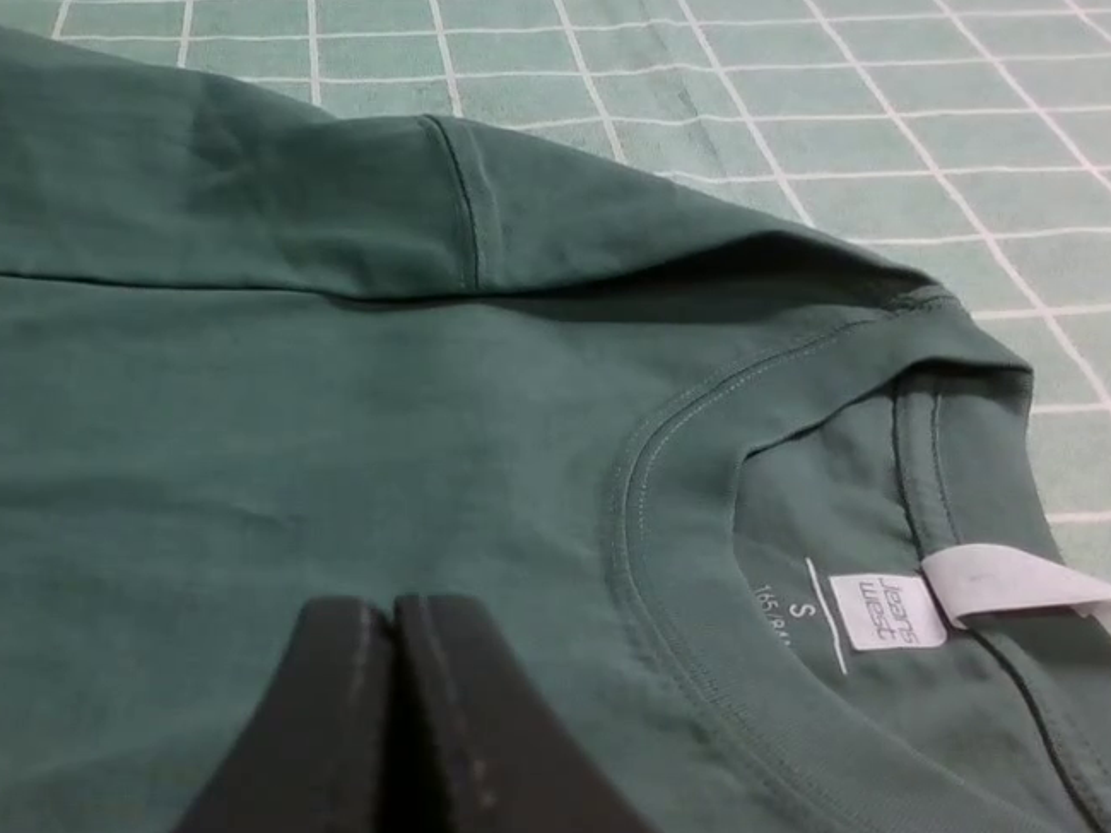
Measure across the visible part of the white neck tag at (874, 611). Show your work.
Actual size ≈ 2.0 cm
Opposite edges: (840, 614), (935, 608)
Size in the image = √((935 - 840)² + (614 - 608)²) = 95 px
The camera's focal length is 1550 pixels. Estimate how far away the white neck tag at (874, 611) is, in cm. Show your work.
Depth = focal length · actual size / size in the image = 1550 · 2.0 / 95 = 32.6 cm
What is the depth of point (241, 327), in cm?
41.3
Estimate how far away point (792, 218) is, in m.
0.453
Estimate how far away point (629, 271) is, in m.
0.410
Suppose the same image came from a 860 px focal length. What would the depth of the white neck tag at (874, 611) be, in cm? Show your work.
Depth = focal length · actual size / size in the image = 860 · 2.0 / 95 = 18.1 cm
